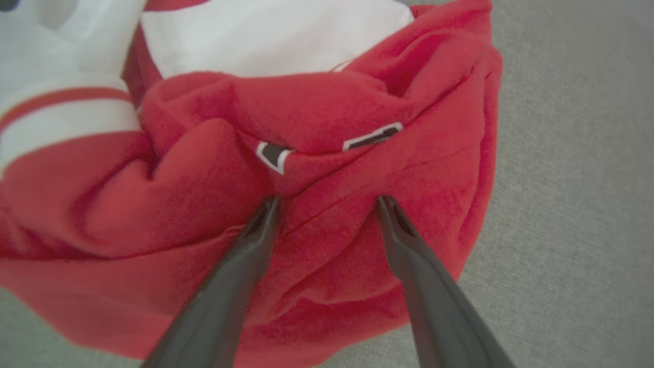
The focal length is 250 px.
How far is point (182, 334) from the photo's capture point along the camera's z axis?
0.178ft

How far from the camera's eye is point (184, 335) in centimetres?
5.4

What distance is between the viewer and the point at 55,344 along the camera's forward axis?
103 millimetres

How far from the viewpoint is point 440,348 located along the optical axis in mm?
56

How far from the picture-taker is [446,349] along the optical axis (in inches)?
2.18
